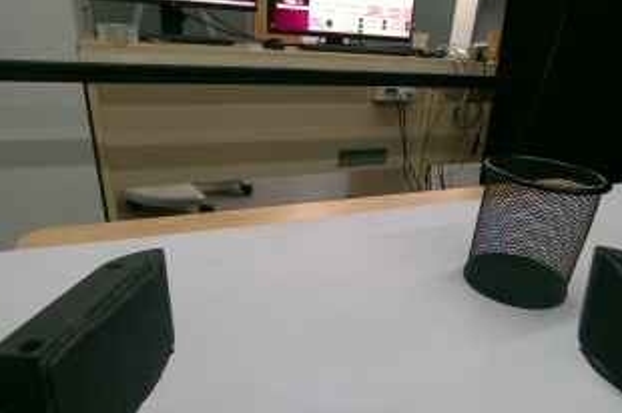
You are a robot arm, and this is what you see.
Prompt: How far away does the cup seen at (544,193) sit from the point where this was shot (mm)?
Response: approx. 294 millimeters

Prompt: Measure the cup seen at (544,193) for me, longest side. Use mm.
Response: approx. 121 millimeters

